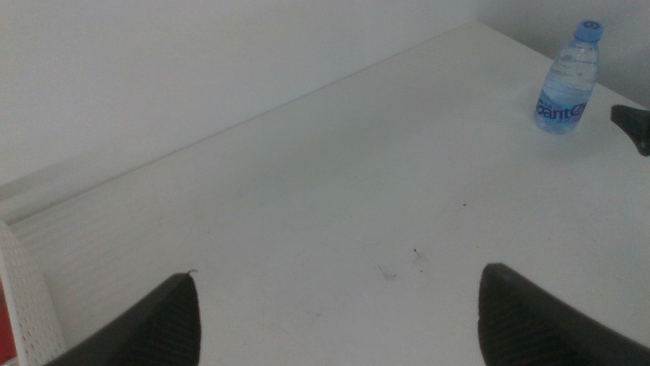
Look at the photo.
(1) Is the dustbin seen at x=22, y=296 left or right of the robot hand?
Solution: left
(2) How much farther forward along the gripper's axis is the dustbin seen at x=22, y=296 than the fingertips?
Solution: 0.26 m
